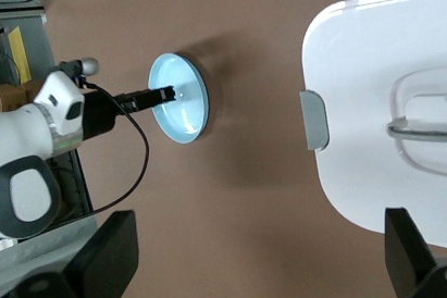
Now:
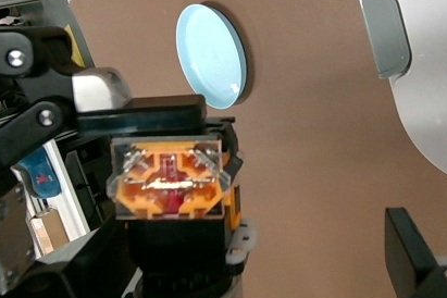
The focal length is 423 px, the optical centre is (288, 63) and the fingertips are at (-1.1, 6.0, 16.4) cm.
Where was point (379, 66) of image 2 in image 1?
[308, 141]
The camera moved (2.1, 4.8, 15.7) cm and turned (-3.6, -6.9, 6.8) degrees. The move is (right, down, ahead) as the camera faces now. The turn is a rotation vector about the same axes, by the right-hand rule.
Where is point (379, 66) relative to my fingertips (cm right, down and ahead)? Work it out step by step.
In image 1: (308, 141)
Lens distortion: small
Without the rotation = (308, 141) rotated by (3.6, 6.9, -6.8) degrees = (367, 109)
Disparity in y = 109 − 66 = 43 px
Pixels from centre = 109 − 63 = 46 px
Depth = (focal length × move down − pixels from centre × move ahead) ÷ disparity = (423 × 4.8 − 46 × 15.7) ÷ 43 = (2030.4 − 722.2) ÷ 43 = 1308.2 ÷ 43 = 30.4 cm
Right of the camera = (x − centre x) × depth ÷ focal length = (379 − 288) × 30.4 ÷ 423 = 6.5 cm
Down from the camera = (y − centre y) × depth ÷ focal length = (66 − 63) × 30.4 ÷ 423 = 0.2 cm
Offset = (right, down, depth) − fingertips = (6.5, 0.2, 30.4) − (-1.1, 6.0, 16.4) = (7.6, -5.8, 14.0) cm
Would closing now pinch that exact spot? no
